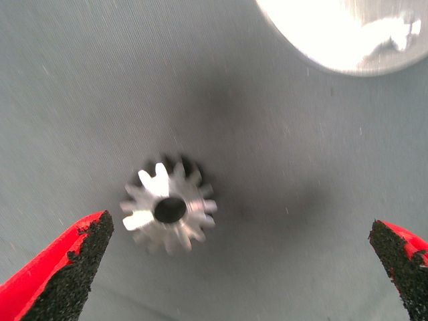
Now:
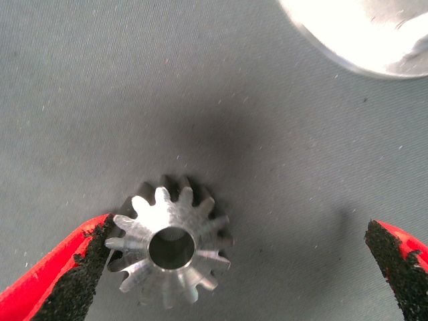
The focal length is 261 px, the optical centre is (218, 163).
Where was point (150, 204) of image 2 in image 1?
[152, 176]
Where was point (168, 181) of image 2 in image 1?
[165, 157]
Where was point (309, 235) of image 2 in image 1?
[281, 201]
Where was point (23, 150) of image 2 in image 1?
[53, 133]
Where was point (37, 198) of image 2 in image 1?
[66, 171]
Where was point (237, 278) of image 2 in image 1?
[222, 234]
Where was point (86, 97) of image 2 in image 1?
[100, 91]
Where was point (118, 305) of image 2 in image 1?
[130, 252]
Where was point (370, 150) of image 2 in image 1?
[334, 133]
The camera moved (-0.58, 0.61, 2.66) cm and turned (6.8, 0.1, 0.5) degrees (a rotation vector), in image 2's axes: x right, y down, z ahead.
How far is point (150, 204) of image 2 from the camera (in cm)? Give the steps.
Same point in image 1: (152, 176)
Lens distortion: small
Without the rotation = (152, 176) rotated by (-6.8, -0.1, -0.5) degrees = (151, 208)
Disparity in y = 208 - 204 = 4 px, too small to triangulate
Depth by eye ~ 8.5 cm
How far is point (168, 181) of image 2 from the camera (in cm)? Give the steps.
Same point in image 1: (165, 157)
Lens distortion: small
Without the rotation = (165, 157) rotated by (-6.8, -0.1, -0.5) degrees = (164, 189)
Disparity in y = 189 - 181 = 8 px, too small to triangulate
Depth by eye ~ 10.5 cm
